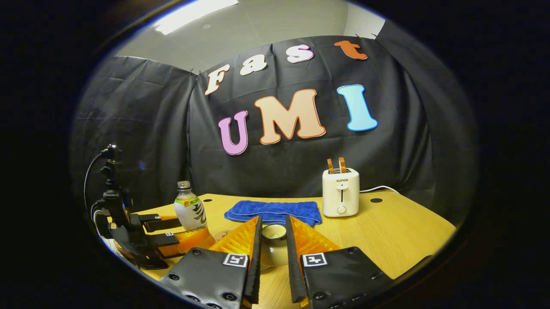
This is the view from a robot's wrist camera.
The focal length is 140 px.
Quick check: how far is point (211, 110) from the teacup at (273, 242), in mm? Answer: 1216
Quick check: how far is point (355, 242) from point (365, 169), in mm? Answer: 469
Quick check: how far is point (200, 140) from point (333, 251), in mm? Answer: 1178
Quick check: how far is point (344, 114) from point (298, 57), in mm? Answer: 674
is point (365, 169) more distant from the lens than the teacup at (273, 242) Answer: Yes.
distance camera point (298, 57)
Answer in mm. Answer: 801
